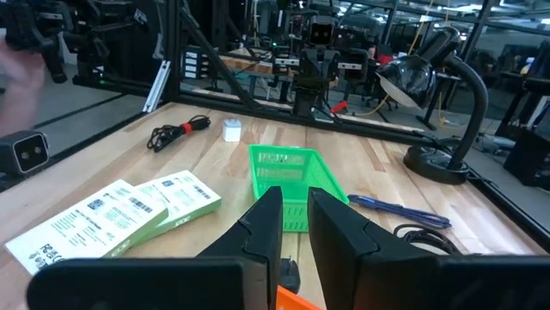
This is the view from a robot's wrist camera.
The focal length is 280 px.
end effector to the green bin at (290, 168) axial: 32.5 centimeters
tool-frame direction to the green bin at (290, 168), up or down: down
